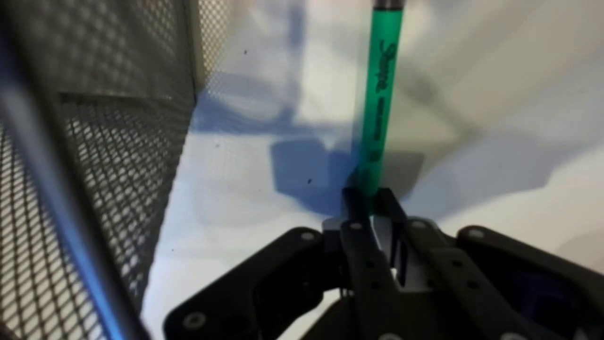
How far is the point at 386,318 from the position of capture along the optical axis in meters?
0.074

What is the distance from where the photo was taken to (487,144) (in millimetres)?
159

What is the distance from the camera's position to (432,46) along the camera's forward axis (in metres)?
0.135

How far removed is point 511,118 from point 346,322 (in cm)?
12.1

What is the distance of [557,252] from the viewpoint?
195 mm

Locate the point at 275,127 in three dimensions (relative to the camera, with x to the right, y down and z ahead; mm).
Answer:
(-13, -20, 153)

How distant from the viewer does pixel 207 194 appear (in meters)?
0.172

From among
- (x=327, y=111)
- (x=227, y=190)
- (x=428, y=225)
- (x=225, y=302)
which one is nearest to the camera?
(x=225, y=302)

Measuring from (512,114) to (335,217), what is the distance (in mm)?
92

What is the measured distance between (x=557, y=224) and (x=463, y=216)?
0.168 feet

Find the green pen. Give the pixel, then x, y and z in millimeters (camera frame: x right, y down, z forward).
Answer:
(381, 85), at (27, -31, 123)

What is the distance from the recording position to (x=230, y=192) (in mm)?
171

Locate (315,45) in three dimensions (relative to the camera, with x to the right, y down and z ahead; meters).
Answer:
(0.005, -0.049, 0.134)

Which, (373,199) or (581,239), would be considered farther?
(581,239)

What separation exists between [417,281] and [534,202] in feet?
0.356

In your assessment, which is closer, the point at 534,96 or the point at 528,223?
the point at 534,96

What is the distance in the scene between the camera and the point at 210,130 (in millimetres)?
154

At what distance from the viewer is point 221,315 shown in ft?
0.280
